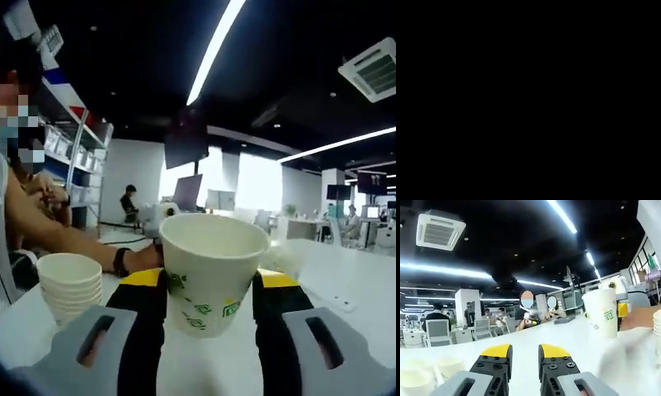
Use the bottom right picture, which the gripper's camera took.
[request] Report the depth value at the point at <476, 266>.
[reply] about 11 feet
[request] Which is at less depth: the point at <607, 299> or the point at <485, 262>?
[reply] the point at <607, 299>
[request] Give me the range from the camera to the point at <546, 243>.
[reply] about 10 feet
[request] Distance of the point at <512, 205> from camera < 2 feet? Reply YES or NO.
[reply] NO
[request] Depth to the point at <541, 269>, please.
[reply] about 15 feet
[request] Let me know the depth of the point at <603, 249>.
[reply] about 11 feet
